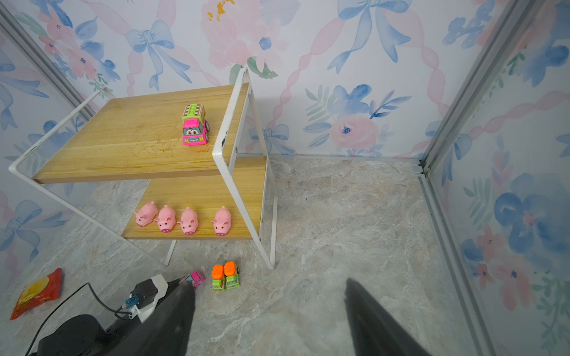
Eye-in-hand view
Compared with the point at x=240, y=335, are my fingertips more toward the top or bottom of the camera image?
Top
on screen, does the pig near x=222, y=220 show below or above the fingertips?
Above
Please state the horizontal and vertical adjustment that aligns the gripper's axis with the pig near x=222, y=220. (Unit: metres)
Left 0.083 m, down 0.144 m
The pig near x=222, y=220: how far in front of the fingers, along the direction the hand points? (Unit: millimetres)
233 mm
